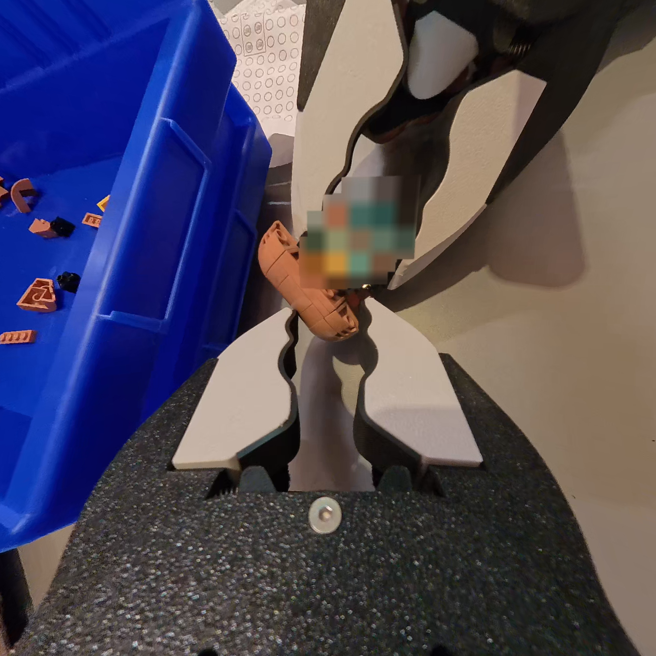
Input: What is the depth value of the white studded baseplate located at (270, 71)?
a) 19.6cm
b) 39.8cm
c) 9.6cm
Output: a
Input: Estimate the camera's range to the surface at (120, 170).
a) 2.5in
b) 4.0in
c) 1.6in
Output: b
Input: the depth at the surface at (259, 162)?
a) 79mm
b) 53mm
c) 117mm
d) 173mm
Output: d
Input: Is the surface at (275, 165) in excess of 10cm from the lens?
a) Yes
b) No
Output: a
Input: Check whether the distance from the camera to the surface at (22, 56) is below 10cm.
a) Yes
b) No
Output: b
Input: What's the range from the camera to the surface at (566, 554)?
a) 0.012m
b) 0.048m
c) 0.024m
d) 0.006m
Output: b
